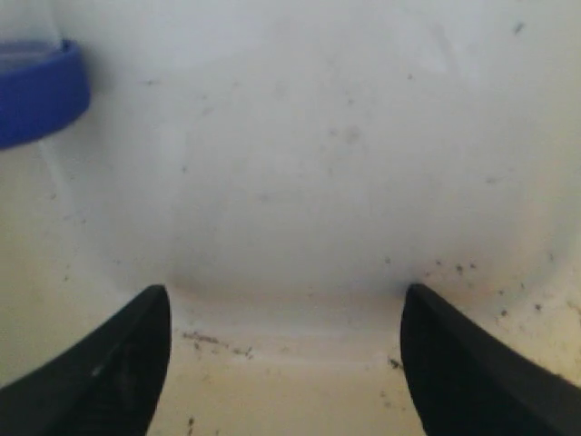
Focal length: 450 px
Out of the spot at pixel x=165, y=239 and the spot at pixel x=201, y=75, which is closer in? Use a full sentence.
Of the spot at pixel x=201, y=75 and the spot at pixel x=165, y=239, the one nearer the lens is the spot at pixel x=201, y=75.
Is the spot at pixel x=526, y=159 more distant from the camera than 20 cm? Yes or no?
No.
Nearer to camera: the spot at pixel x=495, y=55, or the spot at pixel x=451, y=222? Use a full sentence.
The nearer to the camera, of the spot at pixel x=495, y=55 and the spot at pixel x=451, y=222, is the spot at pixel x=495, y=55.
